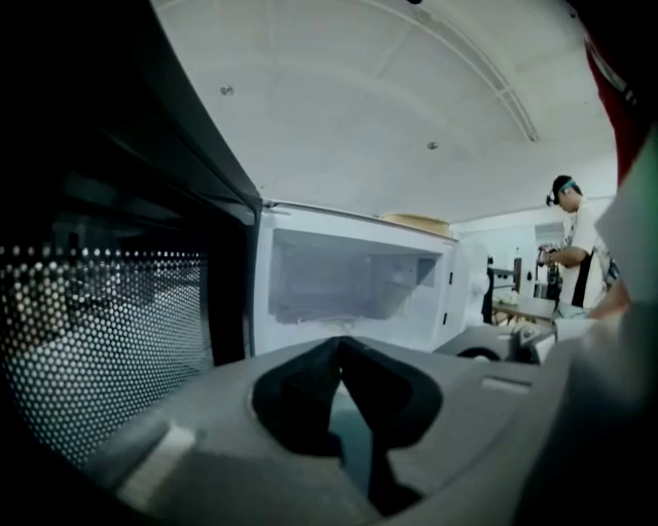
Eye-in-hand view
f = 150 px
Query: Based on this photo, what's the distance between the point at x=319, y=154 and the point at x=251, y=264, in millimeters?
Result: It comes to 3888 mm.
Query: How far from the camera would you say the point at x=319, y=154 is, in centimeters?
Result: Roughly 315.9 cm from the viewpoint.
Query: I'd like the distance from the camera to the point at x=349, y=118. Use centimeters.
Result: Approximately 219.9 cm.
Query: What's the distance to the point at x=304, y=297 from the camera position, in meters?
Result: Depth: 0.461 m.
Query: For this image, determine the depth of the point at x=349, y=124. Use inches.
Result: 92.0 in from the camera.
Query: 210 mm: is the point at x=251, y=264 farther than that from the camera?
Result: nope
